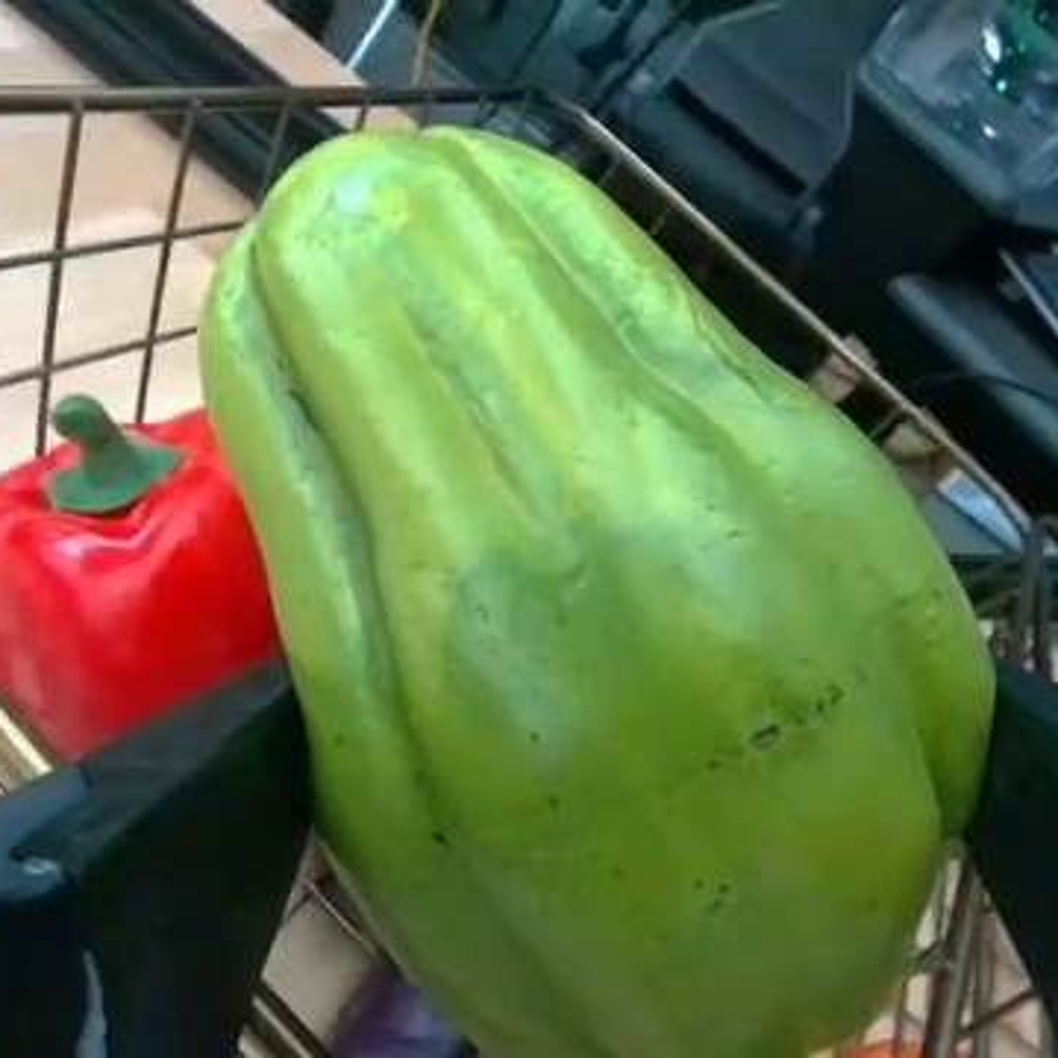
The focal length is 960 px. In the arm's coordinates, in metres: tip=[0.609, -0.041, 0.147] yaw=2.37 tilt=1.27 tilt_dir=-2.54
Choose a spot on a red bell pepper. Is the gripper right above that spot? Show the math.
Red bell pepper: pixel (104, 562)
Spot straight below the gripper: (622, 703)
Gap right in the image: about -0.059 m
Gap up in the image: about 0.056 m
Image right, in the arm's axes = (cos(yaw), sin(yaw)) = (cos(2.37), sin(2.37)) = (-0.717, 0.697)
Image up, in the arm's axes = (-sin(yaw), cos(yaw)) = (-0.697, -0.717)
Move = gap right * image right + gap up * image up = -0.059 * (-0.717, 0.697) + 0.056 * (-0.697, -0.717) = (0.003, -0.081) m
Target = tip + move = (0.609, -0.041) + (0.003, -0.081) = (0.612, -0.122) m
Distance to move = sqrt(0.003^2 + (-0.081)^2) = 0.081 m
Lined up (within 0.02 m)? 0.081 >= 0.02, so no
